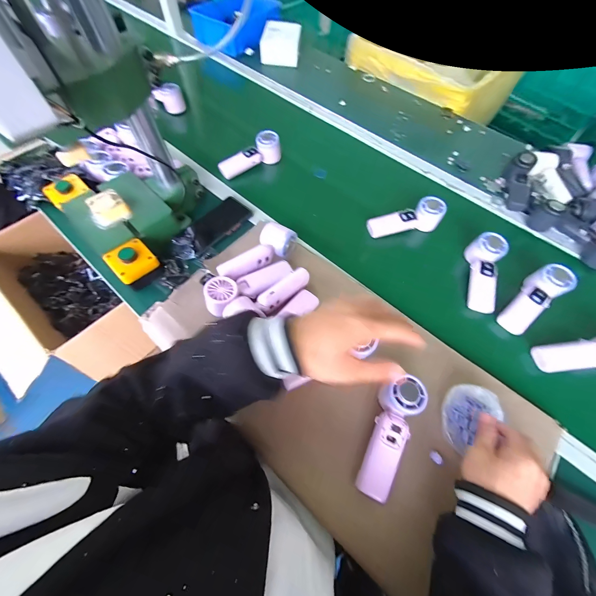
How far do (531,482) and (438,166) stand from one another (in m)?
0.702

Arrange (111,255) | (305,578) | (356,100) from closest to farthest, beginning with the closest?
(305,578) < (111,255) < (356,100)

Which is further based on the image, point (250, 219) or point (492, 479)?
point (250, 219)

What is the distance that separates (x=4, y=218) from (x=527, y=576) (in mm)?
1266

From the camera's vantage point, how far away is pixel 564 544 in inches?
12.31

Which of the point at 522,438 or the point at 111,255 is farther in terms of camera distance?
the point at 111,255

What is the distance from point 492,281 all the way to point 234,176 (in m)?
0.621

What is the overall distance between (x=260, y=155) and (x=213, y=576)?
0.725 meters

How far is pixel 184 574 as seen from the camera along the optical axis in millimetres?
173

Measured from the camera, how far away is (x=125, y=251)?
0.455m

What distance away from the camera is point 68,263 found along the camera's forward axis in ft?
2.828

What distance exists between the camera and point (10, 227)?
74.4 centimetres

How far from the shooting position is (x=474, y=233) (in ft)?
1.969

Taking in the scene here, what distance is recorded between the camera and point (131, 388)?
0.904 feet

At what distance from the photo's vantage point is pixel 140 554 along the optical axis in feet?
0.540

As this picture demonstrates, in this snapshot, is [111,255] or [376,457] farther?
[111,255]

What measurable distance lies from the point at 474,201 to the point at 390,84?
55.0 cm

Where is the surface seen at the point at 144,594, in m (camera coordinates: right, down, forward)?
(-0.091, 0.176, 0.153)

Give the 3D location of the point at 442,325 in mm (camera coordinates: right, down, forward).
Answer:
(345, 66, 616)

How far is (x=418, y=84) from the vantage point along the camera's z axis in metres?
0.825

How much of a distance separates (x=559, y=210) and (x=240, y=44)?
3.578 feet

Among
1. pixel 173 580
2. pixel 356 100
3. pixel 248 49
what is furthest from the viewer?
pixel 248 49

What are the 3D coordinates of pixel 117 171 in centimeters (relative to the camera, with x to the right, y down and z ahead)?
(-38.5, -27.0, 54.9)
